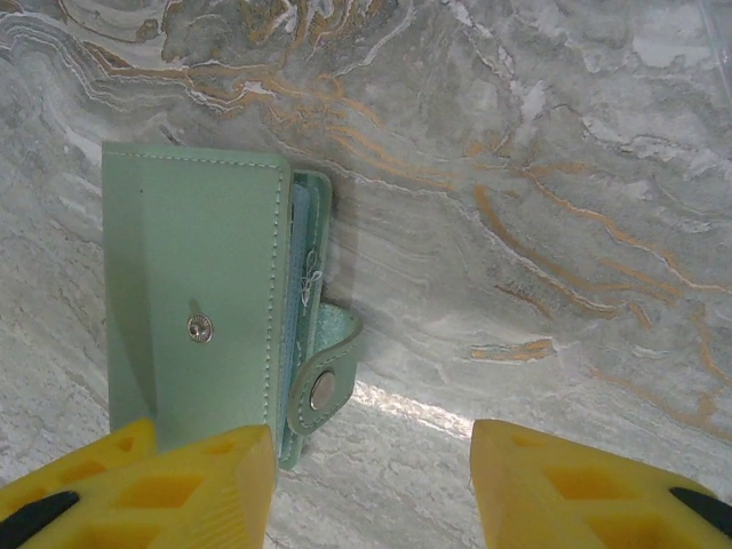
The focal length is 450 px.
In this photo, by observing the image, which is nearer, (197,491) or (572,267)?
(197,491)

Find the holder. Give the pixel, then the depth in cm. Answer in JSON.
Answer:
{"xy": [196, 310], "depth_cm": 13.2}

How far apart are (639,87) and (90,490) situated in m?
0.14

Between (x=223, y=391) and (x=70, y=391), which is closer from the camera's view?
(x=223, y=391)

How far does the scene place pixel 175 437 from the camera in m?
0.14

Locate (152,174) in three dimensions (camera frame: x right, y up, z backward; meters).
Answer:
(-0.063, 0.030, -0.130)

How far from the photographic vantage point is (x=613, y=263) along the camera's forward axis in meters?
0.12

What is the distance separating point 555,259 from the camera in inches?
4.97

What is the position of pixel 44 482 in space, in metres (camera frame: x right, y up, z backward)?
(-0.076, -0.049, -0.104)

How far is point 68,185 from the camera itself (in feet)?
0.57

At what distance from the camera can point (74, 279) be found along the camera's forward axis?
0.18 m

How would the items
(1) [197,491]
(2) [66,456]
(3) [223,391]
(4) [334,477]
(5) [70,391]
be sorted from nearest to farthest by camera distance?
(1) [197,491]
(2) [66,456]
(3) [223,391]
(4) [334,477]
(5) [70,391]

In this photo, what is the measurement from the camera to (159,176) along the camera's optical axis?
129 mm

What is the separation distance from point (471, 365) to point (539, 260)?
0.125 feet

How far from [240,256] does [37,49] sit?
12.6cm

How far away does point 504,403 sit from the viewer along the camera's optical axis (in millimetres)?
138

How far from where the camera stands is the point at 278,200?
0.12 meters

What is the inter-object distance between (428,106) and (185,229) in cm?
7.8
